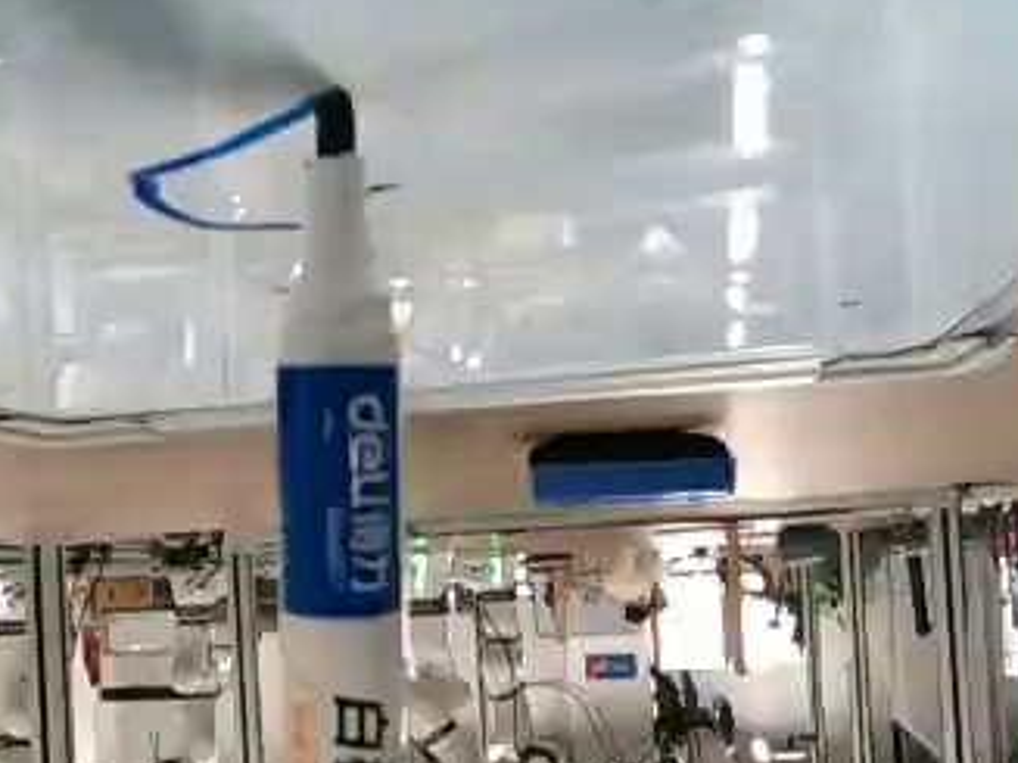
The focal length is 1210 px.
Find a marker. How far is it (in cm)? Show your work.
Location: (340, 353)
Opposite edges: (285, 667), (403, 665)
Span in the image = √((403 - 285)² + (667 - 665)²) = 118 px
True span ≈ 1.3 cm
Depth = focal length · true span / span in the image = 1210 · 1.3 / 118 = 13.3 cm
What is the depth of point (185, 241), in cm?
20.1
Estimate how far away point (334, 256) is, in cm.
13.1
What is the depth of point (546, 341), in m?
0.308
